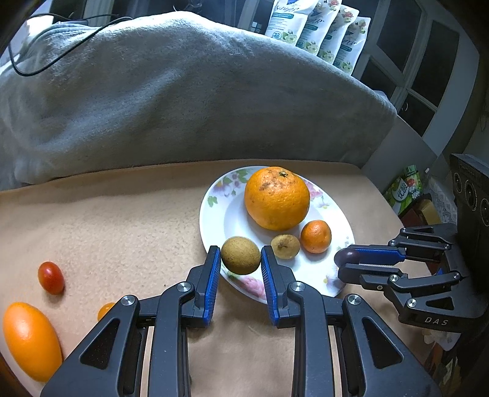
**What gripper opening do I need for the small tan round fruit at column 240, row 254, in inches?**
1.0in

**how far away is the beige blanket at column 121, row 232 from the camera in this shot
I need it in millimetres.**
164mm

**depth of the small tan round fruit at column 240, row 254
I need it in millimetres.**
111mm

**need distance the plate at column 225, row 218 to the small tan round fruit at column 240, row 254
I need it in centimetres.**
8.5cm

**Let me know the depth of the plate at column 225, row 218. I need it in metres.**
0.192m

